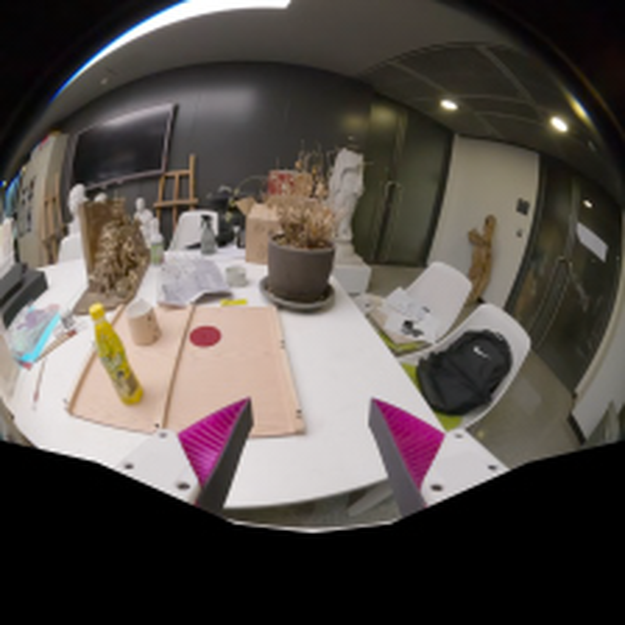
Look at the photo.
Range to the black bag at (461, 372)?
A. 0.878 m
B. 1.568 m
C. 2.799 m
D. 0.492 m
A. 0.878 m
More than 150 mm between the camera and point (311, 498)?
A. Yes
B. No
A. Yes
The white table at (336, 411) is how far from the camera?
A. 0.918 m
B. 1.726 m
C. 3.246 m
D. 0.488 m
D. 0.488 m
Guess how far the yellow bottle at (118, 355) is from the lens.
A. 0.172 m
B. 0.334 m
B. 0.334 m
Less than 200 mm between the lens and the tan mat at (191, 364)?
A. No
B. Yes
A. No
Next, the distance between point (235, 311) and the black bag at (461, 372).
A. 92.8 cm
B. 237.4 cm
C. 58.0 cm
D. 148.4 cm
A. 92.8 cm
